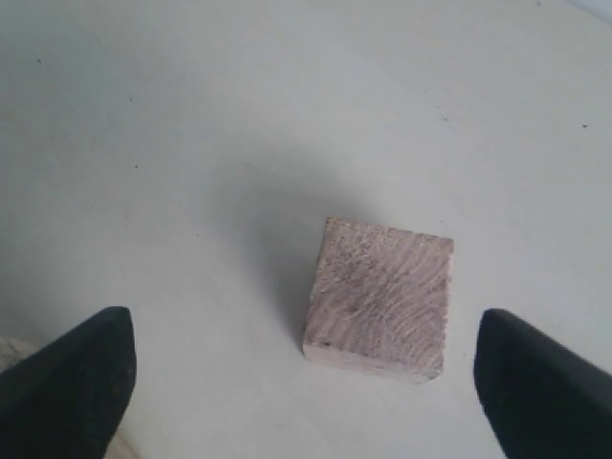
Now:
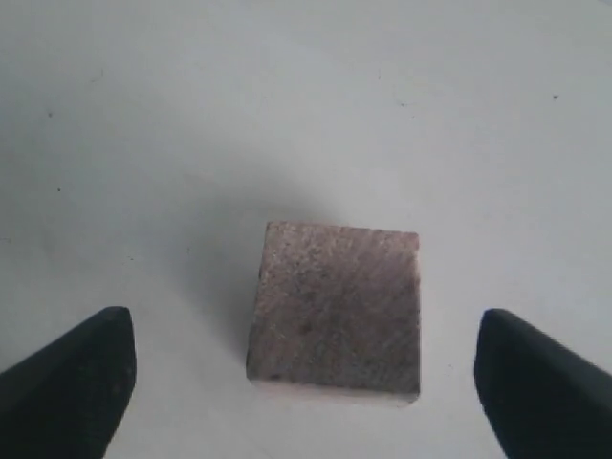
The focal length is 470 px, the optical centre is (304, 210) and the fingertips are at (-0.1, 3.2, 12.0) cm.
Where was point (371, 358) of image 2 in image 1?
[405, 338]
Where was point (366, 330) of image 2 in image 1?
[403, 315]
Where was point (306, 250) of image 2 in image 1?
[358, 244]
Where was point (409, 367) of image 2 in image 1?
[436, 349]
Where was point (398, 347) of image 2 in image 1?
[428, 332]
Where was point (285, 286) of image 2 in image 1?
[338, 272]
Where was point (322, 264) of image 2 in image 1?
[371, 257]
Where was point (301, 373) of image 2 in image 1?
[348, 344]
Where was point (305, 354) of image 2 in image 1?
[352, 329]
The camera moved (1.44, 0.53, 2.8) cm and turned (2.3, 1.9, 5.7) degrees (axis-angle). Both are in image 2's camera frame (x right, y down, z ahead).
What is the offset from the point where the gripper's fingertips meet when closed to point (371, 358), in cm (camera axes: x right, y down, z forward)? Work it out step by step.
Match in image 1: (405, 338)
Lens distortion: small
With the camera's turn undone = (405, 338) rotated by (-2.3, -1.9, -5.7) degrees = (403, 347)
Shift in x = 403 - 371 = 32 px
Pixels from centre = 403 - 304 = 99 px
Depth = (focal length * move right - pixels from centre * move ahead) / shift = (470 * 1.44 - 99 * 2.8) / 32 = (676.8 - 277.2) / 32 = 399.6 / 32 = 12.5 cm
Right of the camera = (x - centre x) * depth / focal length = (371 - 304) * 12.5 / 470 = 1.8 cm
Down from the camera = (y - centre y) * depth / focal length = (358 - 210) * 12.5 / 470 = 3.9 cm
From the fingertips = (right, down, depth) - fingertips = (1.8, 3.9, 12.5) - (-0.1, 3.2, 12.0) = (1.9, 0.7, 0.5) cm
Between the fingers? yes
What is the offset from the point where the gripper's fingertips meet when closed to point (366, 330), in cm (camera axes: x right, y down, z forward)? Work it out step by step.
Match in image 1: (403, 315)
Lens distortion: small
With the camera's turn undone = (403, 315) rotated by (-2.3, -1.9, -5.7) degrees = (399, 325)
Shift in x = 399 - 366 = 33 px
Pixels from centre = 399 - 304 = 95 px
Depth = (focal length * move right - pixels from centre * move ahead) / shift = (470 * 1.44 - 95 * 2.8) / 33 = (676.8 - 266) / 33 = 410.8 / 33 = 12.4 cm
Right of the camera = (x - centre x) * depth / focal length = (366 - 304) * 12.4 / 470 = 1.6 cm
Down from the camera = (y - centre y) * depth / focal length = (330 - 210) * 12.4 / 470 = 3.2 cm
From the fingertips = (right, down, depth) - fingertips = (1.6, 3.2, 12.4) - (-0.1, 3.2, 12.0) = (1.7, 0.0, 0.4) cm
Between the fingers? yes
